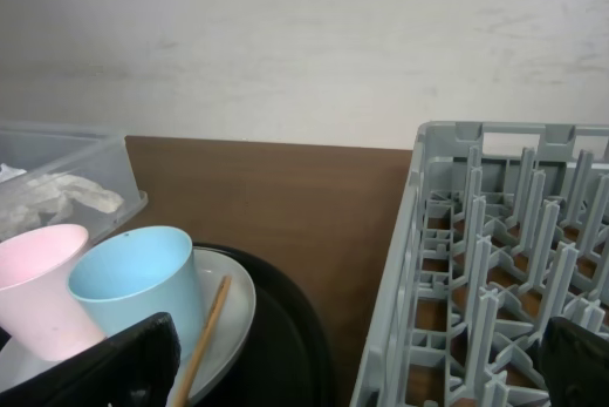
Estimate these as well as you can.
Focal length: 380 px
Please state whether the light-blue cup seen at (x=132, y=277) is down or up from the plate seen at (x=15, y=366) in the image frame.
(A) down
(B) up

B

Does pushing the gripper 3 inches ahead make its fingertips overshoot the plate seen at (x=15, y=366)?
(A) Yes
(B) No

B

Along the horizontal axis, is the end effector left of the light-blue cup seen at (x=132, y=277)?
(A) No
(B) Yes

A

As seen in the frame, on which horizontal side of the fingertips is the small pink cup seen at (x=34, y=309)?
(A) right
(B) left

B

